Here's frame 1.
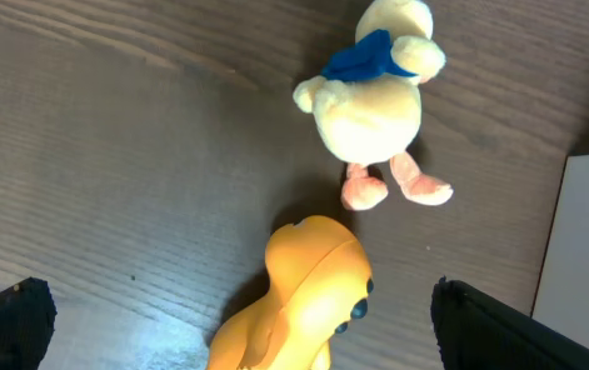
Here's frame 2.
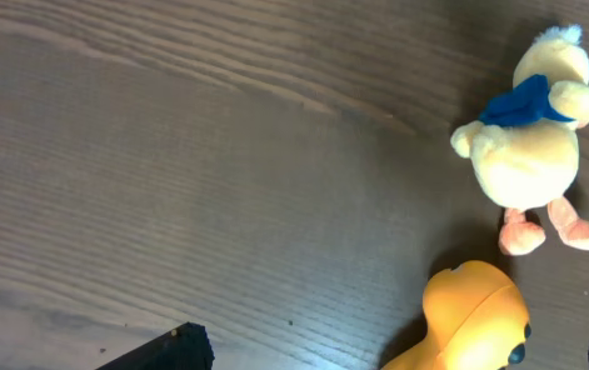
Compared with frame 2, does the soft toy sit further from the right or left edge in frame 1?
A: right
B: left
A
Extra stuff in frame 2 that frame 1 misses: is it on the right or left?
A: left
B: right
A
